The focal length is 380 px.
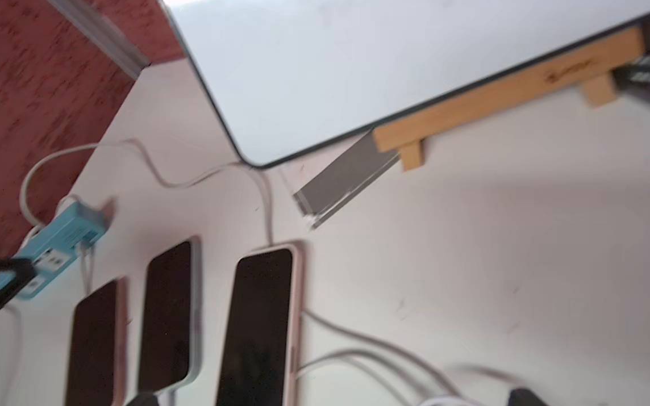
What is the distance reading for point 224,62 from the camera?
344 millimetres

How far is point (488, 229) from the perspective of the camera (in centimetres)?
30.4

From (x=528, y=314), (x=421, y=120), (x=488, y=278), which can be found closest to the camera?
(x=528, y=314)

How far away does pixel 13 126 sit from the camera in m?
0.66

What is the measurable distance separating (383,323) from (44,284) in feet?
1.71

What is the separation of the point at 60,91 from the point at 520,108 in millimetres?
773

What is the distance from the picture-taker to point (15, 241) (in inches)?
26.27

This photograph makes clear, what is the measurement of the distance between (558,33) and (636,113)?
0.281ft

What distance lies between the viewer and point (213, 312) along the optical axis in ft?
1.31

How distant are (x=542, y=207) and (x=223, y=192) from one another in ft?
1.14

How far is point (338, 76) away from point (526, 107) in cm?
16.9

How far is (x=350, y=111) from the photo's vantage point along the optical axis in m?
0.34

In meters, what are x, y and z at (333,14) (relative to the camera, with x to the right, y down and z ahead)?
(0.007, -0.143, 0.309)

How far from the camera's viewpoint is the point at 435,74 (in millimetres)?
311

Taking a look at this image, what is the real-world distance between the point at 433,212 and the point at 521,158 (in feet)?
0.27

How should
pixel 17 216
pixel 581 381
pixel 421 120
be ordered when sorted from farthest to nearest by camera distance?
pixel 17 216 > pixel 421 120 > pixel 581 381

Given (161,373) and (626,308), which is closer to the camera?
(626,308)

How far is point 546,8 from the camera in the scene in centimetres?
27.6

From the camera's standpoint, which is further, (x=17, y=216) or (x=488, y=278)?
(x=17, y=216)

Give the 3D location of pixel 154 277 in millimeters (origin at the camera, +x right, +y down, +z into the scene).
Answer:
(-199, 81, 450)

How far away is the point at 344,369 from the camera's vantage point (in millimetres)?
308

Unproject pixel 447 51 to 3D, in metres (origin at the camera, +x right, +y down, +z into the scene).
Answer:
(0.098, -0.113, 0.302)

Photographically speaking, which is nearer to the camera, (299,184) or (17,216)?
(299,184)
